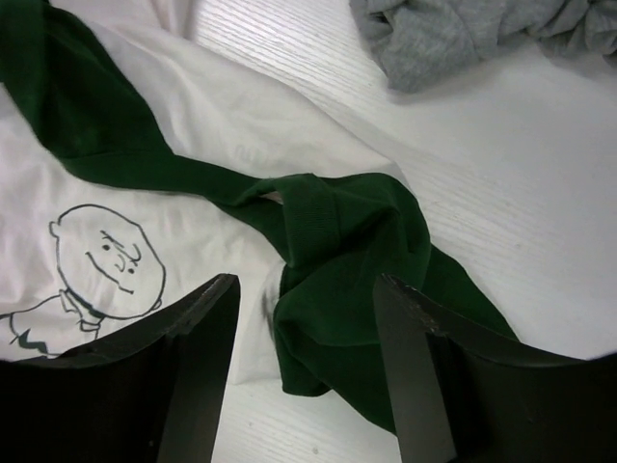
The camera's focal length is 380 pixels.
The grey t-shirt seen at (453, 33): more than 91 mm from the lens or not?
Yes
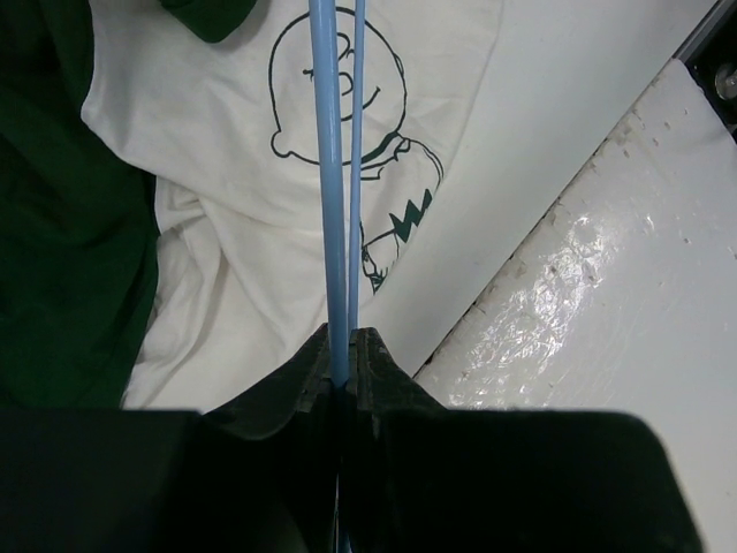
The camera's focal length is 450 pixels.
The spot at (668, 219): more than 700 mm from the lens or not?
No
